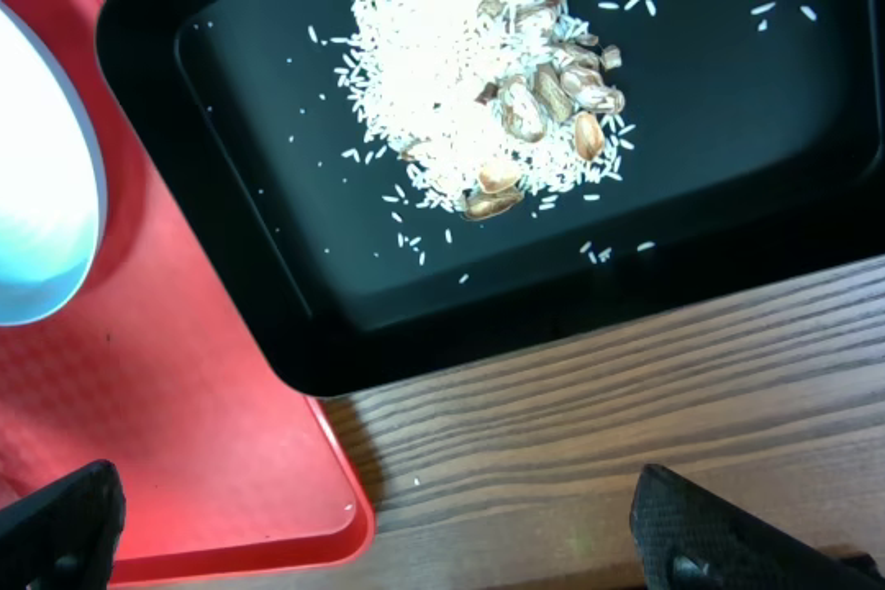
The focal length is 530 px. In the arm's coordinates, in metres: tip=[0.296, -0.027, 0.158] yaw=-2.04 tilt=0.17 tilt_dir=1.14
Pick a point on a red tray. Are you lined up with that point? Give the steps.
Red tray: pixel (136, 384)
Going straight down, the gripper lands at: (441, 220)
Error right in the picture ≈ -0.181 m
Error up in the picture ≈ -0.116 m
Picture right, in the arm's axes = (cos(yaw), sin(yaw)) = (cos(-2.04), sin(-2.04)) = (-0.452, -0.892)
Picture up, in the arm's axes = (-sin(yaw), cos(yaw)) = (0.892, -0.452)
Move = error right * picture right + error up * picture up = -0.181 * (-0.452, -0.892) + (-0.116) * (0.892, -0.452) = (-0.022, 0.214) m
Goal = tip + move = (0.296, -0.027) + (-0.022, 0.214) = (0.274, 0.187) m
Length of the move = sqrt((-0.022)^2 + 0.214^2) = 0.215 m
Lined up (within 0.02 m)? 0.215 >= 0.02, so no
